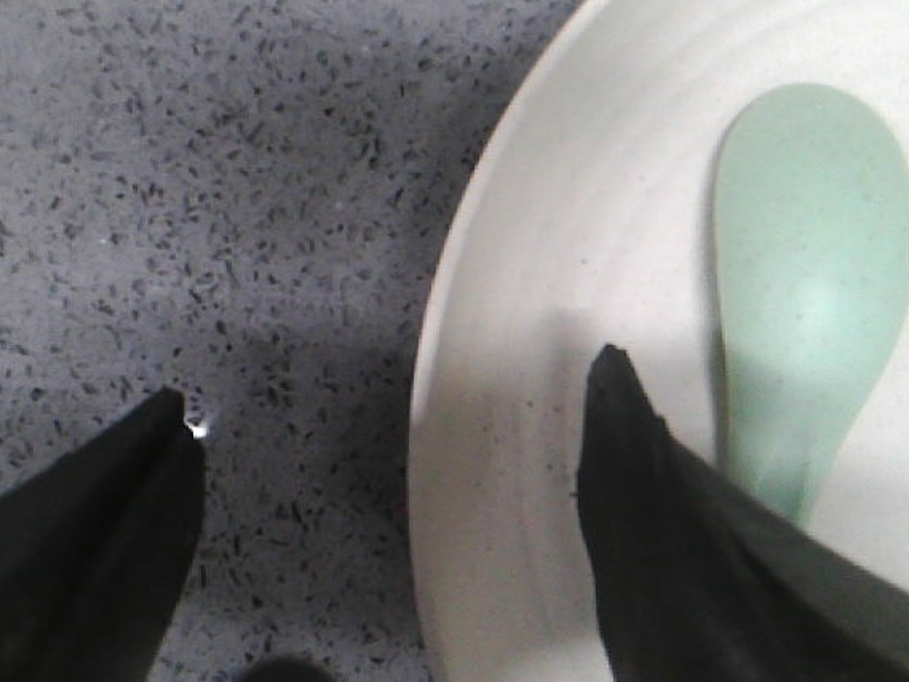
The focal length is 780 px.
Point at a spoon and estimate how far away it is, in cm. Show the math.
Pixel: (809, 289)
Endpoints: (811, 83), (811, 511)
Span in the image = 511 - 83 = 428 px
Physical span ~ 8.0 cm
Depth = focal length * physical span / span in the image = 780 * 8.0 / 428 = 14.6 cm
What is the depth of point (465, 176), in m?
0.153
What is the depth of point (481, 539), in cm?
13.6
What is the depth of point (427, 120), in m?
0.154
